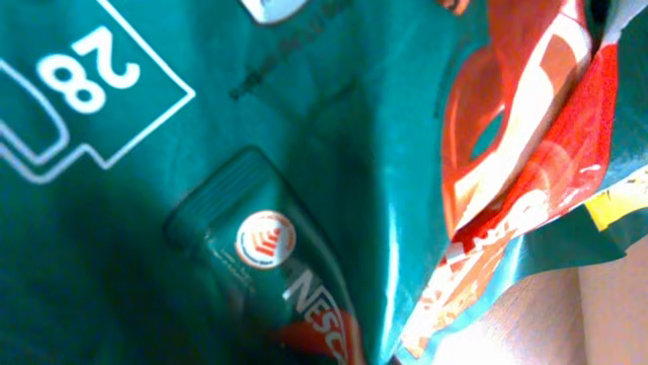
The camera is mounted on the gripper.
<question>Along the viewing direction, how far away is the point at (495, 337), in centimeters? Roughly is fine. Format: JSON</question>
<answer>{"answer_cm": 23}</answer>
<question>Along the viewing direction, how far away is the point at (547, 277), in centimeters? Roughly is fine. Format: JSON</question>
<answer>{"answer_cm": 26}</answer>
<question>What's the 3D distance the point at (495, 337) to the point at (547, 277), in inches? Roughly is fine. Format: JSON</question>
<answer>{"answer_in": 3}</answer>
